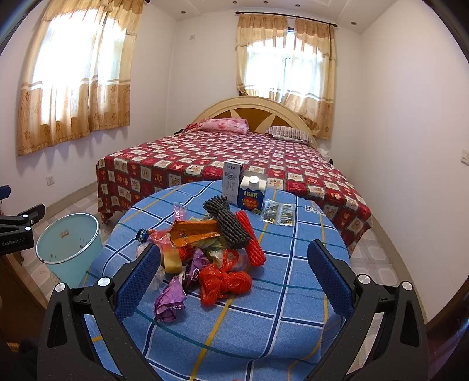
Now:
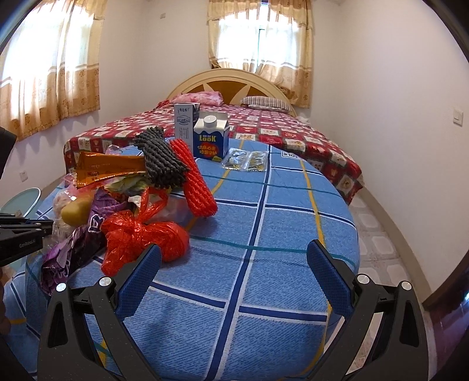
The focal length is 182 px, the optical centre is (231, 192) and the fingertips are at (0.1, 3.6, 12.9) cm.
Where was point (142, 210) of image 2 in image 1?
[225, 264]
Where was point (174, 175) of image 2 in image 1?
[244, 243]
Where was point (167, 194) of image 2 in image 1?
[237, 252]
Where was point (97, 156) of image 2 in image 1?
[186, 223]
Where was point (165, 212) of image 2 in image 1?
[237, 265]
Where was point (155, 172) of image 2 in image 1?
[234, 241]
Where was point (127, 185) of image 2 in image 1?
[208, 243]
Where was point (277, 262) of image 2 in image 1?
[299, 295]
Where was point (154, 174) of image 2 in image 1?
[233, 243]
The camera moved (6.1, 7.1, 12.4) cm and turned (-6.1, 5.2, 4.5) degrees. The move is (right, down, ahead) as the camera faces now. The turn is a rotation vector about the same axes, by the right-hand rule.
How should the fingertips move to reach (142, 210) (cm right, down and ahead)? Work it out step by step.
Same point in image 1: (225, 264)
Lens distortion: too large to triangulate
Depth ≈ 16.8 cm
Right of the camera ≈ -9.0 cm
Down from the camera ≈ 1.8 cm
From the fingertips = (right, down, depth) - fingertips = (-9.0, 1.8, 16.8) - (0.1, 3.6, 12.9) = (-9.1, -1.8, 3.9) cm
Would closing now pinch that exact spot? no
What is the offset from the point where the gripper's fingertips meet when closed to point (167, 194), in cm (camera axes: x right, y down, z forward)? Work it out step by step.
Same point in image 1: (237, 252)
Lens distortion: too large to triangulate
Depth ≈ 19.3 cm
Right of the camera ≈ -7.2 cm
Down from the camera ≈ 0.2 cm
From the fingertips = (right, down, depth) - fingertips = (-7.2, 0.2, 19.3) - (0.1, 3.6, 12.9) = (-7.3, -3.4, 6.4) cm
Would closing now pinch that exact spot? no
